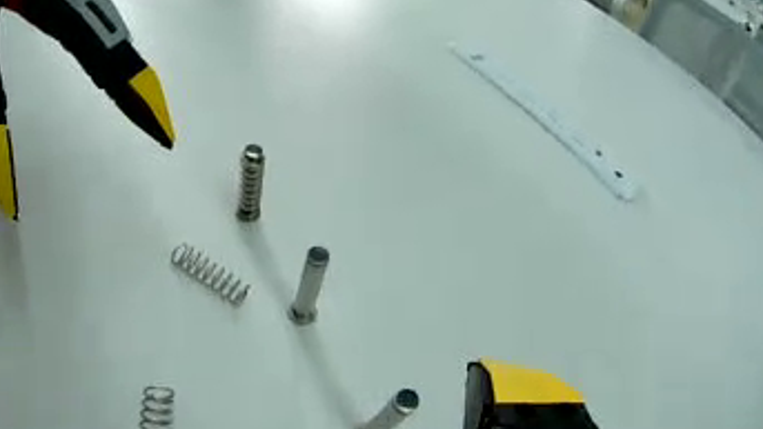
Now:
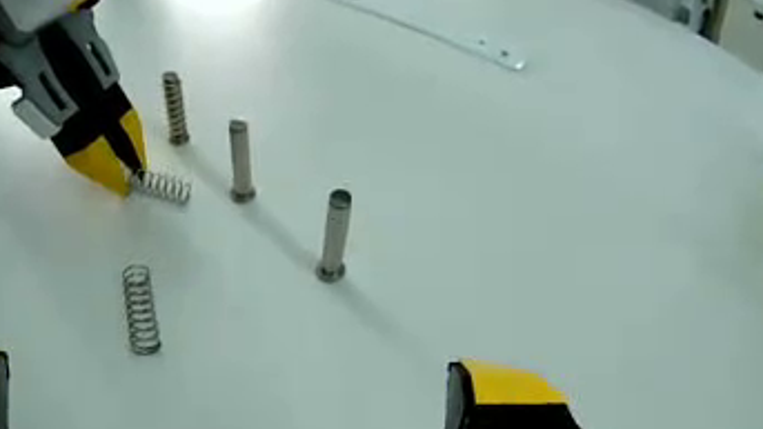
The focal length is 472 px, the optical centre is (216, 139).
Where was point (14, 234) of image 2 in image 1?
[38, 285]
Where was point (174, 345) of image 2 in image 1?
out of view
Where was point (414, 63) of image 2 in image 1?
[525, 164]
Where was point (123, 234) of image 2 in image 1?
[156, 325]
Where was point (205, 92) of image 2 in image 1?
[291, 149]
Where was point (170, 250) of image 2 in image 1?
[202, 361]
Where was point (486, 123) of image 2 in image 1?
[580, 268]
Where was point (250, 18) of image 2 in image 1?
[359, 56]
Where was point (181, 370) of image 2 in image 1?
out of view
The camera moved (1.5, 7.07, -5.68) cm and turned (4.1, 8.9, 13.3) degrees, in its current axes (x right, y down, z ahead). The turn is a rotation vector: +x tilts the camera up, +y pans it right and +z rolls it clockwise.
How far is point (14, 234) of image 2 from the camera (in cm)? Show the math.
In image 1: (38, 285)
Lens distortion: too large to triangulate
Depth by eye: about 29.7 cm
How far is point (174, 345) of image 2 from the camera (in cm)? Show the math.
In image 1: out of view, so can't triangulate
Depth by eye: about 22.4 cm
